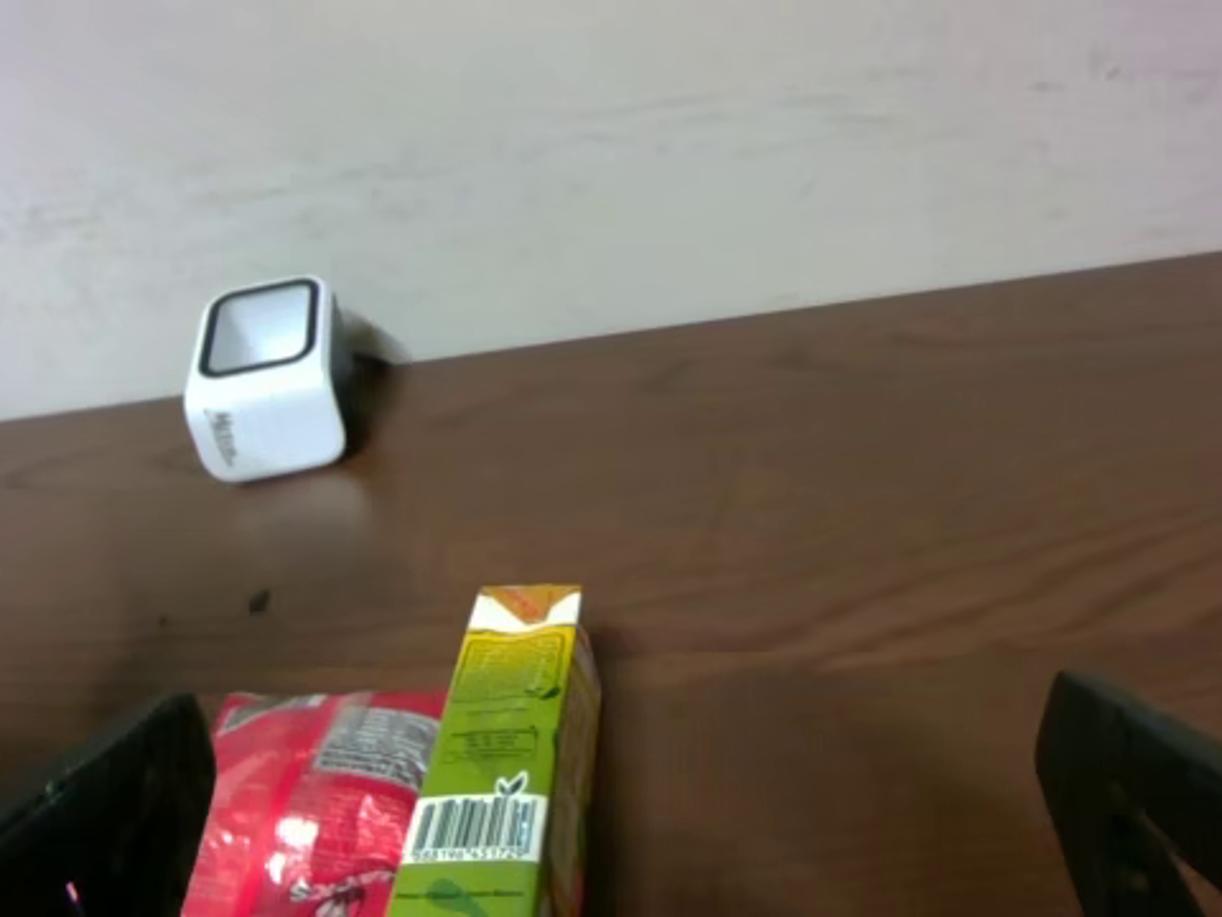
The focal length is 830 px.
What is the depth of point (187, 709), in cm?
9.1
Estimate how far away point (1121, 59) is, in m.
0.520
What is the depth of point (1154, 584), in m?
0.326
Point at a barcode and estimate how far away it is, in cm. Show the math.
Location: (472, 829)
Opposite edges: (415, 829), (540, 826)
Apparent span = sqrt((540 - 415)^2 + (829 - 826)^2) = 125 px
Real span ≈ 3.4 cm
Distance = focal length * real span / apparent span = 830 * 3.4 / 125 = 22.6 cm
